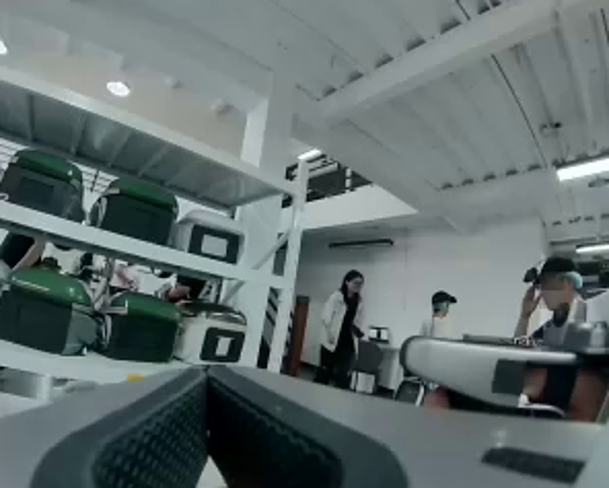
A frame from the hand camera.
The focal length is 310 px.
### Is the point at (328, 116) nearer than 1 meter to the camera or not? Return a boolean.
false

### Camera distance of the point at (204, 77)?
Approximately 168.2 centimeters.

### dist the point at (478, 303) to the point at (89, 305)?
About 444.4 centimeters, straight-line.

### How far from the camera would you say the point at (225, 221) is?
Maybe 132.5 centimeters.

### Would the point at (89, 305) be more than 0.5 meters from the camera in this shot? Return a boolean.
true

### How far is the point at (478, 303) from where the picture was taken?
Estimated at 411.3 centimeters.

